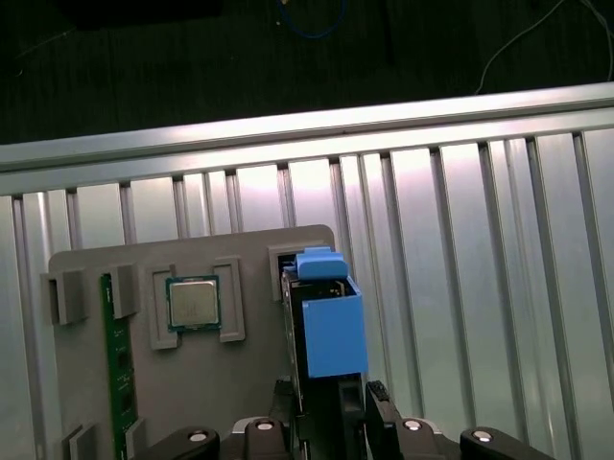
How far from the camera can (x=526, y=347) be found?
0.955ft

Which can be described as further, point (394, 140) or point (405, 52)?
point (405, 52)

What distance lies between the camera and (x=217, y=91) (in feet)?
3.595

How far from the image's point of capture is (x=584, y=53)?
1.179 m

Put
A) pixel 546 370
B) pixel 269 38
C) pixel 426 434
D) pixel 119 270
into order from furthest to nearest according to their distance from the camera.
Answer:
pixel 269 38 → pixel 546 370 → pixel 119 270 → pixel 426 434

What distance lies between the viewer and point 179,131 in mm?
284

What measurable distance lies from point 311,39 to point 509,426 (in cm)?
110.9

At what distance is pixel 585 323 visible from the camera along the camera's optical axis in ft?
0.965

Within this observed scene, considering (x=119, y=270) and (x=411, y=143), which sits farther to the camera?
(x=411, y=143)

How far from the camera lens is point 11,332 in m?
0.270

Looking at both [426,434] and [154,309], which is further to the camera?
[154,309]

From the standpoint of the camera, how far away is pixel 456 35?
1.148 meters

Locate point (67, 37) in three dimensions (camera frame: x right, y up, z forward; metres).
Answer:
(-0.695, 0.570, 1.089)

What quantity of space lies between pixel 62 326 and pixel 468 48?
4.184 ft

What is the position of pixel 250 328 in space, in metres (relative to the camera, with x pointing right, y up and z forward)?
(-0.041, -0.068, 0.273)

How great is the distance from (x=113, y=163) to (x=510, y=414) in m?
0.357

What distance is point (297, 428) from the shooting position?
0.423ft

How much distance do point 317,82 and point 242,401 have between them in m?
1.015

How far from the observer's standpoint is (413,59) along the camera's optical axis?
113.4 cm

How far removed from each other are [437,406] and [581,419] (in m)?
0.114

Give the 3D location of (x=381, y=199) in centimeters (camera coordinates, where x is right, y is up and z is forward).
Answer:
(5.7, 2.6, 29.1)

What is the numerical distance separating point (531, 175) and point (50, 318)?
14.43 inches

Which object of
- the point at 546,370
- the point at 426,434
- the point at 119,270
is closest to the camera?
the point at 426,434
